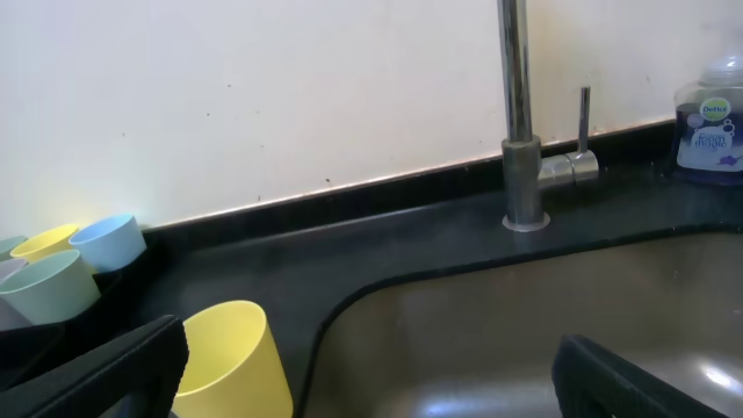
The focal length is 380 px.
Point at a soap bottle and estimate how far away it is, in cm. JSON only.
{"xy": [709, 125], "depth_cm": 37.9}
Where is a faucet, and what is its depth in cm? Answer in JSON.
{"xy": [518, 116], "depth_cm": 36.5}
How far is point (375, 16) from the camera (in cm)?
41.2
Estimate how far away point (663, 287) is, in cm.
37.2
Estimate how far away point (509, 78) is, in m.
0.353
